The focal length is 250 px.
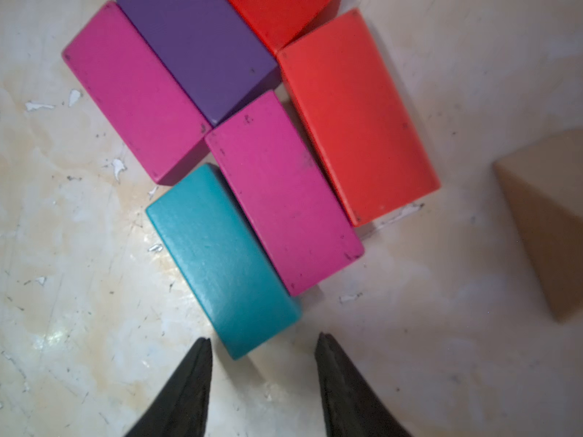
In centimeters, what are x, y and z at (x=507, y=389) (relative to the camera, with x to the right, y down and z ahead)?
(7.7, 5.7, 10.0)

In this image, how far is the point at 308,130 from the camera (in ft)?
0.274

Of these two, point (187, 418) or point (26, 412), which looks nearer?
point (187, 418)

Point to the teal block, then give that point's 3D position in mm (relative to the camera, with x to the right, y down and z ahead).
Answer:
[221, 257], at (-25, 12, 84)

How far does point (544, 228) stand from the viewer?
0.286 ft

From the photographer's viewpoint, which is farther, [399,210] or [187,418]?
[399,210]

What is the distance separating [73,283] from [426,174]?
147 mm

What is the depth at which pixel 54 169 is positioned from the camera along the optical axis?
9.8 cm

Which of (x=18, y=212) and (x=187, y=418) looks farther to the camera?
(x=18, y=212)

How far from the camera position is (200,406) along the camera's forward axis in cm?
8.1

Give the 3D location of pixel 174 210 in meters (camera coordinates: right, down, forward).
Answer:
(-0.042, -0.003, 0.083)

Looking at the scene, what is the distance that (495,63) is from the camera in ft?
0.307

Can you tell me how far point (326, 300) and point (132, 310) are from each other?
83 mm

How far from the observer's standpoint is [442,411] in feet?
0.332

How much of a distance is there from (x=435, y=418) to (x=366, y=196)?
84 millimetres

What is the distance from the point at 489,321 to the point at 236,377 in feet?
0.322

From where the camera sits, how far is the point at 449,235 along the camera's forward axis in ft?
0.320

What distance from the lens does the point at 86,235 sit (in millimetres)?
99
